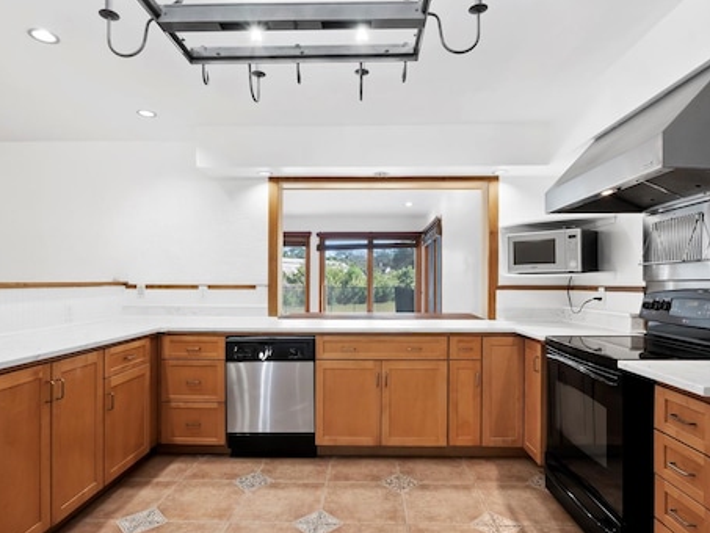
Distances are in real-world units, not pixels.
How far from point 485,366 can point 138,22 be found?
272cm

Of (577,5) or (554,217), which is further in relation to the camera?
(554,217)

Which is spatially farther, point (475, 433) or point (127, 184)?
point (127, 184)

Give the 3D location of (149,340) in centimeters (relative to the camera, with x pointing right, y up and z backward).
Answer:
(-134, -49, -287)

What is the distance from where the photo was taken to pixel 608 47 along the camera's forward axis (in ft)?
7.32

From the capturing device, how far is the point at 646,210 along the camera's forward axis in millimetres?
2443

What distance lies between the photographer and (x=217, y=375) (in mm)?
2974

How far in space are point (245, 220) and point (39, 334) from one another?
5.48ft

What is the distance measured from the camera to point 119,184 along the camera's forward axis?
3737mm

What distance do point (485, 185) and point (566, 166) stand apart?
715 mm

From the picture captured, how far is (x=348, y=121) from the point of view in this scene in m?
3.31

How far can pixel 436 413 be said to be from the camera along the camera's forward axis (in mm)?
2888

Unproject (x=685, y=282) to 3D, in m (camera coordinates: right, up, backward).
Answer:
(1.66, -0.09, -2.16)

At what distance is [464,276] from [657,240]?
7.06ft

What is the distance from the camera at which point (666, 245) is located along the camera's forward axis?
2.30m

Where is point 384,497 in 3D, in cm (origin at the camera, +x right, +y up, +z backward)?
(17, -128, -237)

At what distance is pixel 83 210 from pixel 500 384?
3585mm

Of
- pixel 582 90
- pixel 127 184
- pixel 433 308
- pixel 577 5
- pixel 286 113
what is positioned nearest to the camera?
pixel 577 5

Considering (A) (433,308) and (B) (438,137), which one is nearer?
(B) (438,137)

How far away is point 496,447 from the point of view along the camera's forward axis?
9.43ft

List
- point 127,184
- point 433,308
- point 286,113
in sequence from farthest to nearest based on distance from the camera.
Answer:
1. point 433,308
2. point 127,184
3. point 286,113

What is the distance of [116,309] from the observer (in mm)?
3568

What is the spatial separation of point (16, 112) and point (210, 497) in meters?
2.92
